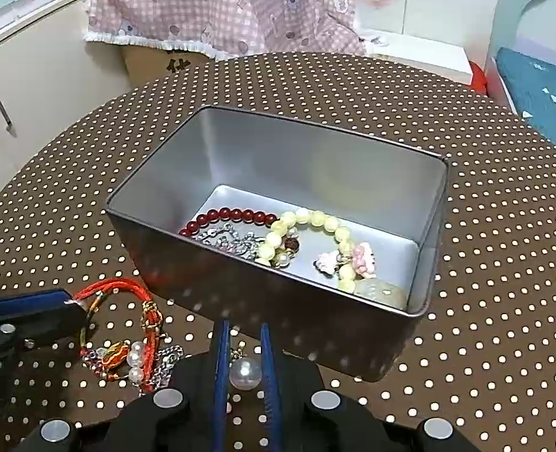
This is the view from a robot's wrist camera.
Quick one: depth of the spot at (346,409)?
Around 2.9 inches.
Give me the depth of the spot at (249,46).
The depth is 31.0 inches.
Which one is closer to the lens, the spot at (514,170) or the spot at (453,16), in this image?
The spot at (514,170) is in front.
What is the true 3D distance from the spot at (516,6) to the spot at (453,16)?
They're about 11.1 inches apart.
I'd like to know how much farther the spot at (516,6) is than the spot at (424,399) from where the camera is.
It's 33.3 inches deeper.
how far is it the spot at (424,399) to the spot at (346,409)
I get 4.2 inches.
